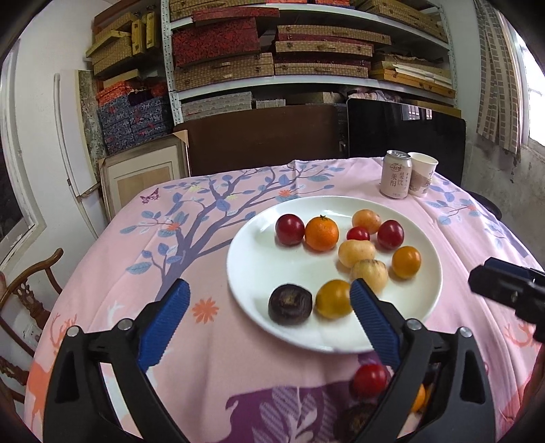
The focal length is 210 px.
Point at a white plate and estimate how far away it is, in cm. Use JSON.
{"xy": [252, 272], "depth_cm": 24.0}
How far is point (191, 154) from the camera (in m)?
1.047
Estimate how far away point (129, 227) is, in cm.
37.0
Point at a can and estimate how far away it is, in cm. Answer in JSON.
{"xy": [395, 174], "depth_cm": 35.1}
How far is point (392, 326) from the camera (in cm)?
6.7
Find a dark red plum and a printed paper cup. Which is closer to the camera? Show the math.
Dark red plum: pixel (290, 229), depth ≈ 26.7 cm
Printed paper cup: pixel (421, 173), depth ≈ 34.0 cm
Compare the depths: 26.7 < 34.0
Answer: dark red plum
